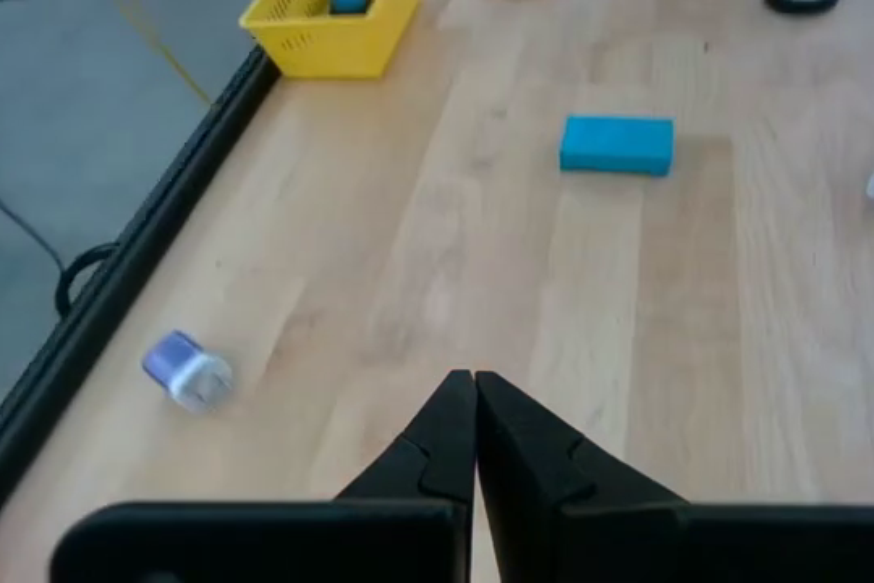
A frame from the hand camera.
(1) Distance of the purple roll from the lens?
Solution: 26.2 cm
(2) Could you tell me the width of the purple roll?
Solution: 2.9 cm
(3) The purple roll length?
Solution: 4.5 cm
